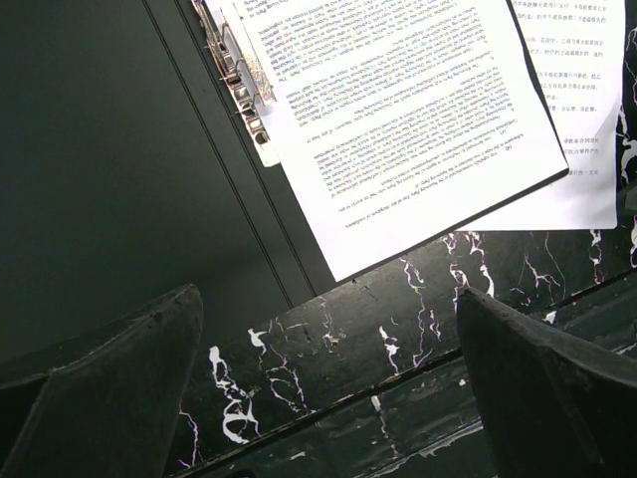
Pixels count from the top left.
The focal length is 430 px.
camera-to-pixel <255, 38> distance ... 11.9 inches
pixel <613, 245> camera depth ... 14.3 inches
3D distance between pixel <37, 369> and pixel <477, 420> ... 14.4 inches
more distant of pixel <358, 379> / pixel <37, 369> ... Pixel <358, 379>
